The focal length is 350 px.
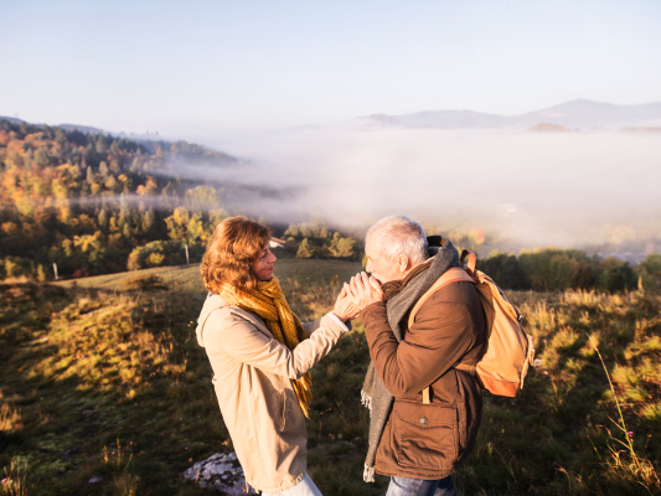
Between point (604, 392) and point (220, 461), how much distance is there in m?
5.10

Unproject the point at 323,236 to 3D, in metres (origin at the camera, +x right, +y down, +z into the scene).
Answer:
(-1.34, -1.87, 59.37)

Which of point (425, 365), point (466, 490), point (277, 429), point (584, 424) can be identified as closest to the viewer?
point (425, 365)

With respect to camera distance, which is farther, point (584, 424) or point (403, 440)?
point (584, 424)

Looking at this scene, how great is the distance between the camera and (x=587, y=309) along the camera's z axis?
25.3 feet

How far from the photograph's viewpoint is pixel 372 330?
214 centimetres

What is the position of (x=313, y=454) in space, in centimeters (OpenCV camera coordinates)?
(-23, 265, 451)

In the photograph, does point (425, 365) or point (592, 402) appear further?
point (592, 402)

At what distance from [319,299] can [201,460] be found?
8660 millimetres

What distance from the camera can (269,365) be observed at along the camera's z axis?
2126 mm

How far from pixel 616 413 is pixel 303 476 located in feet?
13.8

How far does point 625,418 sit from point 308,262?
29994 mm

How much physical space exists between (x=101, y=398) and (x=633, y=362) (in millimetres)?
9157

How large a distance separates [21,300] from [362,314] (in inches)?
560

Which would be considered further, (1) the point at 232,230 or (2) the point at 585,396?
(2) the point at 585,396

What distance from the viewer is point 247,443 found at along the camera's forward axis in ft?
7.54

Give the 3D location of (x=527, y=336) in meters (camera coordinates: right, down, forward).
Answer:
(1.23, 0.56, 2.25)

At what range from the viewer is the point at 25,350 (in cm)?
905

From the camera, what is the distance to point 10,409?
6.16 metres

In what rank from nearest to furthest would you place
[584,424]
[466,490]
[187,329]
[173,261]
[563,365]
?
[466,490]
[584,424]
[563,365]
[187,329]
[173,261]

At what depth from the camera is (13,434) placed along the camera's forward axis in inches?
209

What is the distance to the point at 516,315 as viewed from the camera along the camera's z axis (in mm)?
2158

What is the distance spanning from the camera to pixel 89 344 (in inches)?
345
